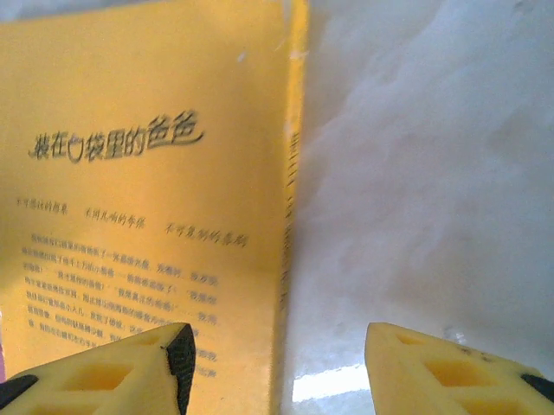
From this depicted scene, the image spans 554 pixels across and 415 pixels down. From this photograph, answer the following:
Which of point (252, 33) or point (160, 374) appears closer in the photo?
point (160, 374)

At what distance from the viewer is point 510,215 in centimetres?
9.1

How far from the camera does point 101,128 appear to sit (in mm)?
127

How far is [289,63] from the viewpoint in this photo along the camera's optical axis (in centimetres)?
9.5

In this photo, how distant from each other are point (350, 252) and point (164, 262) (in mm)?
65

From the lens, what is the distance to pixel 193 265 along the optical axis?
0.116 metres

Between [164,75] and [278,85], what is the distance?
0.041m

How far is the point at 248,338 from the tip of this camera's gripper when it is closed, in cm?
2.4

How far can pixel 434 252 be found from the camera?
0.328ft

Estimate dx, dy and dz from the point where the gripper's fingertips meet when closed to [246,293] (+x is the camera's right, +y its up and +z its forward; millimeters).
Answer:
(-11, 9, 17)

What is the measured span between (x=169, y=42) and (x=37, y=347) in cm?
15.4

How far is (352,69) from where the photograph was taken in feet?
0.335

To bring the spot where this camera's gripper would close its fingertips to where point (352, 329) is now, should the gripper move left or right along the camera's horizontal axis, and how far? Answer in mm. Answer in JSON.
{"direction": "right", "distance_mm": 25}

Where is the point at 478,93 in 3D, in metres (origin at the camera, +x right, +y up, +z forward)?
(0.054, 0.031, 0.090)

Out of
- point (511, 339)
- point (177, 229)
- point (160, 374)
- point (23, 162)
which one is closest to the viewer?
point (160, 374)

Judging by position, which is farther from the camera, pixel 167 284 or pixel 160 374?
pixel 167 284

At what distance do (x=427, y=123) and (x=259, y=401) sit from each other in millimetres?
106

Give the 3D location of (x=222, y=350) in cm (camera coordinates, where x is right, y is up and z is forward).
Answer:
(-1.9, -4.8, 11.8)

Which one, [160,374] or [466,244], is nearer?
[160,374]

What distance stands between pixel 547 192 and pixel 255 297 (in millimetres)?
86

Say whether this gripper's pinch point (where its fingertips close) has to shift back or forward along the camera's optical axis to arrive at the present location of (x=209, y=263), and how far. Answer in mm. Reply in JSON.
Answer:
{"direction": "forward", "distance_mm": 20}

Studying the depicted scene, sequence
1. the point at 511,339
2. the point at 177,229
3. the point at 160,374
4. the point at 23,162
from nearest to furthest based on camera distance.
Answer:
1. the point at 160,374
2. the point at 511,339
3. the point at 177,229
4. the point at 23,162

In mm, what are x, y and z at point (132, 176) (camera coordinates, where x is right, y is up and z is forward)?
(-53, 12, 123)

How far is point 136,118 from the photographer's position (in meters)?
0.118

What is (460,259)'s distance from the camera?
97mm

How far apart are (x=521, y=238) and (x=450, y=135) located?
3.3cm

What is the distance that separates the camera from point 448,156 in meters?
0.095
